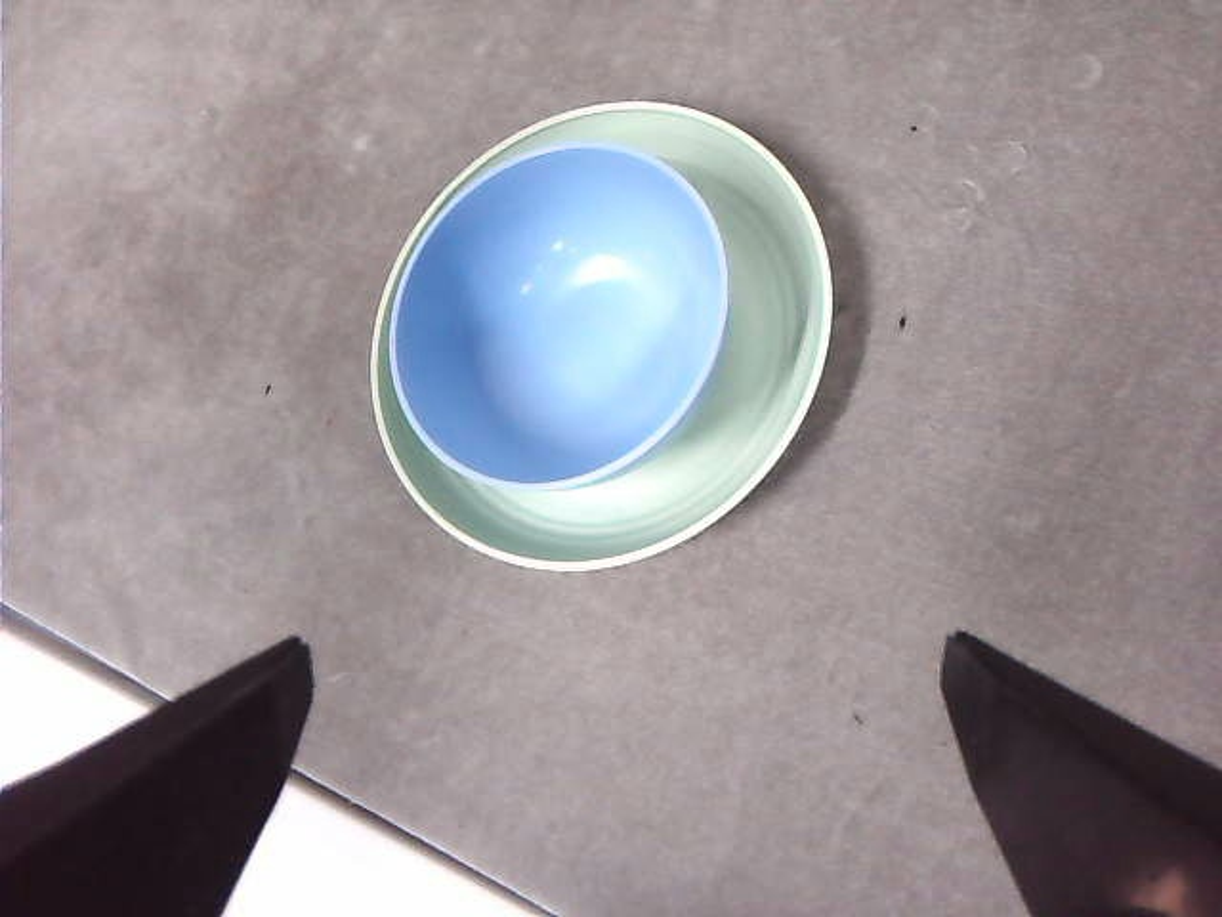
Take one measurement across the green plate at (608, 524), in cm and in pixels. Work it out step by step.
Real span: about 19.8 cm
Opposite edges: (425, 511), (776, 160)
Span in pixels = sqrt((776 - 425)^2 + (511 - 160)^2) = 496 px
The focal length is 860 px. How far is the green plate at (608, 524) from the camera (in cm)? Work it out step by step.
Depth = focal length * real span / span in pixels = 860 * 19.8 / 496 = 34.3 cm
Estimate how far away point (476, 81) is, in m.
0.429
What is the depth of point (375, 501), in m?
0.393
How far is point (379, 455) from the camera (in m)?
0.398
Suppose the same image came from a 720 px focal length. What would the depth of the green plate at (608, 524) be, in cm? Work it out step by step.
Depth = focal length * real span / span in pixels = 720 * 19.8 / 496 = 28.7 cm
